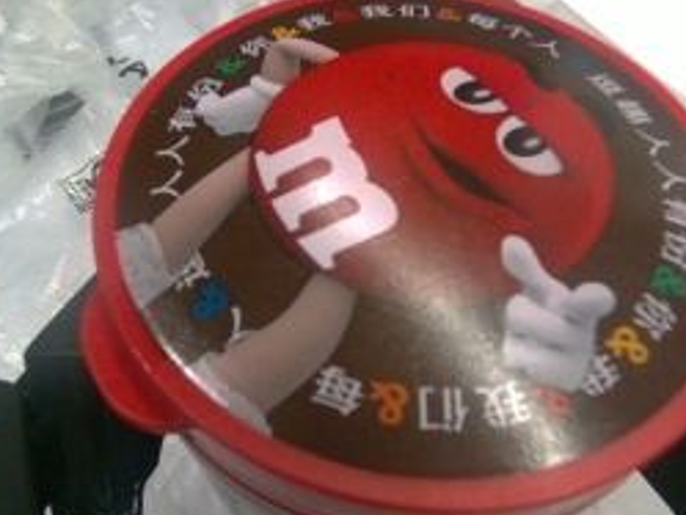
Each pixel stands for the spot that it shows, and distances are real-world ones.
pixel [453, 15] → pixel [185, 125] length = 4.2cm
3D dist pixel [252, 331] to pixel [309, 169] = 2.1cm
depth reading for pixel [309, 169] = 7.0cm
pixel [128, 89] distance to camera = 19.3cm
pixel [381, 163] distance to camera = 7.1cm
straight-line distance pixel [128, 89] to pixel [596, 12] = 19.3cm
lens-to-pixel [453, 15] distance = 8.7cm
